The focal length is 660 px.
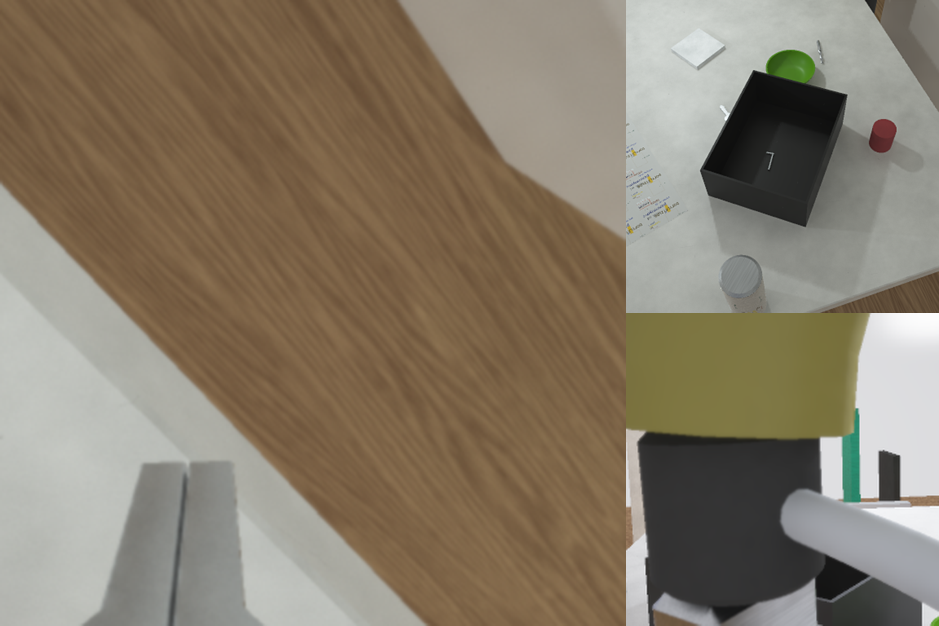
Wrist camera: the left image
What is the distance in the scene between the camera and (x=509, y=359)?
952 mm

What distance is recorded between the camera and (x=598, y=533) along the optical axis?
43.22 inches

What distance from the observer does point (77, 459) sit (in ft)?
0.53

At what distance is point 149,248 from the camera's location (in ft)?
2.77

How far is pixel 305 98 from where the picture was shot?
0.78m

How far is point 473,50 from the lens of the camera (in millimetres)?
596

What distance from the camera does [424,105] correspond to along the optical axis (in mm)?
795

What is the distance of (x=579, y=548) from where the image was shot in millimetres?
1109

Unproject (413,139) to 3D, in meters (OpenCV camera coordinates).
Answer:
(0.117, -0.208, 0.811)

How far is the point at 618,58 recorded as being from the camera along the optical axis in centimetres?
34.1
